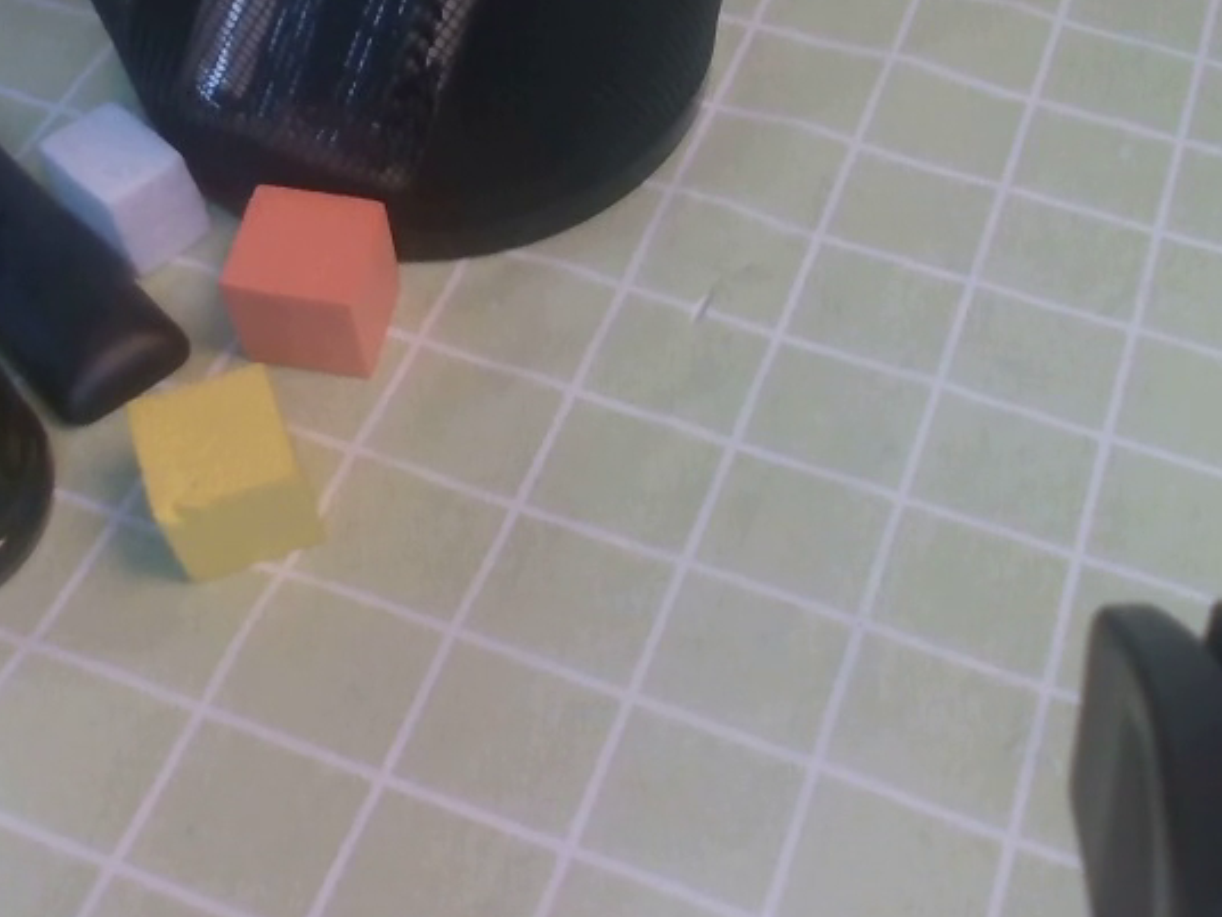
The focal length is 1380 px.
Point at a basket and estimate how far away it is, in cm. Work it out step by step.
Pixel: (523, 90)
Edges: (126, 72), (707, 72)
Apparent span = 707 - 126 = 581 px
Actual span ≈ 17.0 cm
Distance from the camera = focal length × actual span / apparent span = 1380 × 17.0 / 581 = 40.4 cm
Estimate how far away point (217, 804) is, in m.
0.323
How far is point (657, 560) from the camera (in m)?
0.359
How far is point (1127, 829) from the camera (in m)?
0.102
